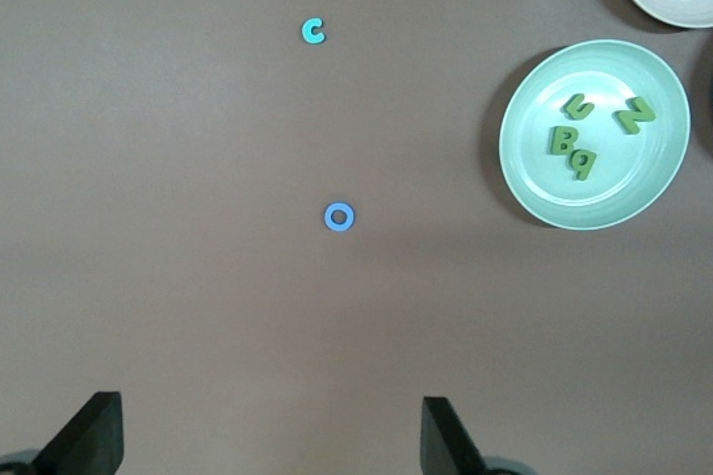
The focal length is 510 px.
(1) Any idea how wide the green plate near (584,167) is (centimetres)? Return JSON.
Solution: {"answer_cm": 19.8}
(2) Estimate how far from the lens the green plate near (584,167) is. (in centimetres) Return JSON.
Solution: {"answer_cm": 55.4}
